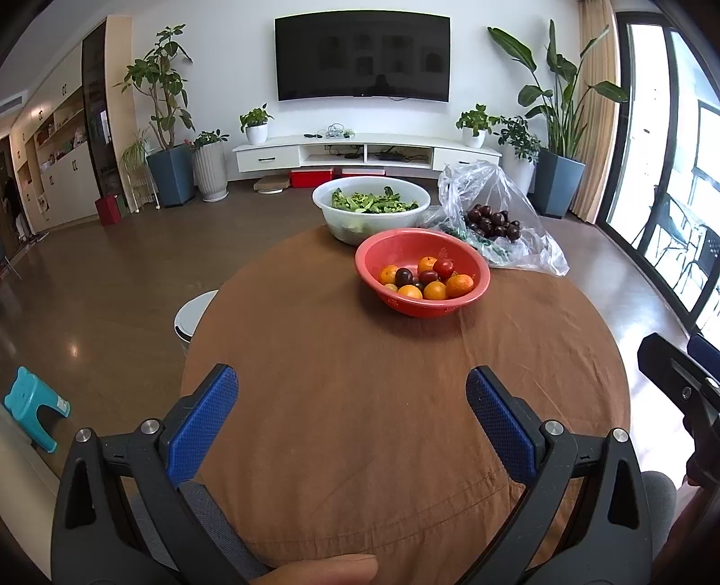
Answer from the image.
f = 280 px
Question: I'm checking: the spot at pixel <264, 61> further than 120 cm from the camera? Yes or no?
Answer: yes

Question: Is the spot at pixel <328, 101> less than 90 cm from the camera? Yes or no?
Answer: no

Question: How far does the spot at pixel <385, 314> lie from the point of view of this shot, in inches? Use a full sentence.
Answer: The spot at pixel <385, 314> sits 15.2 in from the camera.

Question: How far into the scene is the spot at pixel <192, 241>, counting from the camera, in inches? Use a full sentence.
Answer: The depth of the spot at pixel <192, 241> is 61.8 in.

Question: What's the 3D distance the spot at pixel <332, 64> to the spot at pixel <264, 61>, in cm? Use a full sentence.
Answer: The Euclidean distance from the spot at pixel <332, 64> to the spot at pixel <264, 61> measures 55.7 cm.

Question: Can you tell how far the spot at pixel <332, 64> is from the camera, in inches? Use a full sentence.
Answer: Seen from the camera, the spot at pixel <332, 64> lies at a depth of 63.3 in.

